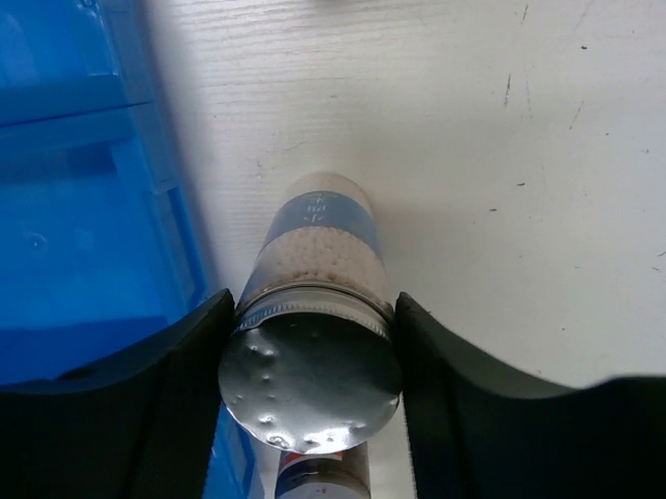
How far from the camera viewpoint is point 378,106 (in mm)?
228

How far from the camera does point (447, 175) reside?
244 mm

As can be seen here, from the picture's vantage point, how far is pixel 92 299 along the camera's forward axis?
281 mm

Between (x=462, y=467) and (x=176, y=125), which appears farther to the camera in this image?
(x=176, y=125)

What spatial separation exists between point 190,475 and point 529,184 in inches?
9.21

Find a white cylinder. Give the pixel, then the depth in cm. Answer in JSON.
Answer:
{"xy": [318, 244], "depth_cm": 14.8}

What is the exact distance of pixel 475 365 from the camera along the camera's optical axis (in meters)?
0.083

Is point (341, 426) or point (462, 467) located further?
point (341, 426)

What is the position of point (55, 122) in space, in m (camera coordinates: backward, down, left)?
(-0.157, -0.052, 0.108)

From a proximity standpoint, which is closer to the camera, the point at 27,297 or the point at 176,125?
the point at 176,125

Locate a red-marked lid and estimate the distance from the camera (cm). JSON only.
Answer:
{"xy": [323, 480], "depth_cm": 23.8}

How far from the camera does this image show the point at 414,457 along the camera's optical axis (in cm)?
10.3

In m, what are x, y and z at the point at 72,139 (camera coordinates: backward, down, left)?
(-0.163, -0.047, 0.105)

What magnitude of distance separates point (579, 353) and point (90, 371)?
32.1 cm

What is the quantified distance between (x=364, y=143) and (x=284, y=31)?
0.239 ft

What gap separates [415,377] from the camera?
0.349 ft

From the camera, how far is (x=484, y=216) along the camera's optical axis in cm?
25.5

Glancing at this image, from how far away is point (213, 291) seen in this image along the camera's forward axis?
278 millimetres

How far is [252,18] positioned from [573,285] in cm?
25.9

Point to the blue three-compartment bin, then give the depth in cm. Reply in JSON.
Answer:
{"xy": [83, 208], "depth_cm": 25.3}
